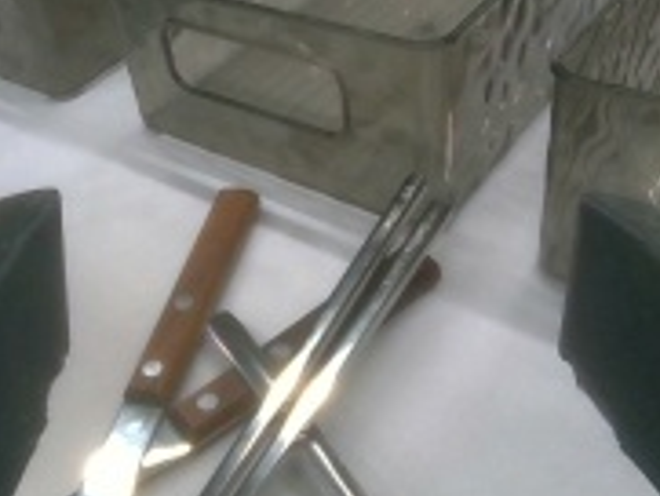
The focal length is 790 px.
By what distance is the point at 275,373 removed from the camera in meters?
0.23

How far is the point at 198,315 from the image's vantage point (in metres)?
0.25

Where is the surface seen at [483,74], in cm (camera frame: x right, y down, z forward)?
(5.0, -5.7, 26.4)

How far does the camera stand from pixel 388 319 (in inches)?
10.11

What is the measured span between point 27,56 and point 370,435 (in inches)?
9.82

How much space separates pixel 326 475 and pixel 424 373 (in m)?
0.05

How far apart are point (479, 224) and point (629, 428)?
20.0 centimetres

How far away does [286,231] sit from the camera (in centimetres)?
29.1

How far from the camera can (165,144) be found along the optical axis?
1.109 feet

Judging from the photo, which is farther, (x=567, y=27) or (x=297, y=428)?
(x=567, y=27)

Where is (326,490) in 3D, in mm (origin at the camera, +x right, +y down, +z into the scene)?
(-2, 64, 217)

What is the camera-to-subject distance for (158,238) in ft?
0.96

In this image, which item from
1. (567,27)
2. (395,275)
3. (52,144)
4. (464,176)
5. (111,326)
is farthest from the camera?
(52,144)

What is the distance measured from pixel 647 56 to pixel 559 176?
79 millimetres

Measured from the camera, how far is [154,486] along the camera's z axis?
0.715ft

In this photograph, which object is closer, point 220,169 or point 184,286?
point 184,286

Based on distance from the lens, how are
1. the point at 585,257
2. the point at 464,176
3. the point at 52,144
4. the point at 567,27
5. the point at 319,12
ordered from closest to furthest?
the point at 585,257, the point at 464,176, the point at 567,27, the point at 52,144, the point at 319,12

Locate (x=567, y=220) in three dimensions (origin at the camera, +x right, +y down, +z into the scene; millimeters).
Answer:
(70, -9, 248)

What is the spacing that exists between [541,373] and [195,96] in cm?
16.6

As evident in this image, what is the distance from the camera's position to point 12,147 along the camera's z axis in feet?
1.13

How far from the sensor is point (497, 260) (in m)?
0.27

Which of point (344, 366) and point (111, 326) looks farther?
point (111, 326)
